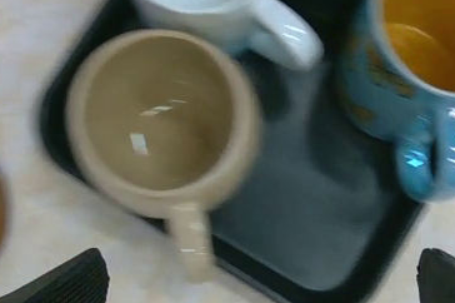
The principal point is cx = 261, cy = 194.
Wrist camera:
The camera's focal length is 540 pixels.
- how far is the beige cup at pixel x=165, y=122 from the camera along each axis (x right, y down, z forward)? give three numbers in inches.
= (-2.4, -1.8, 13.7)
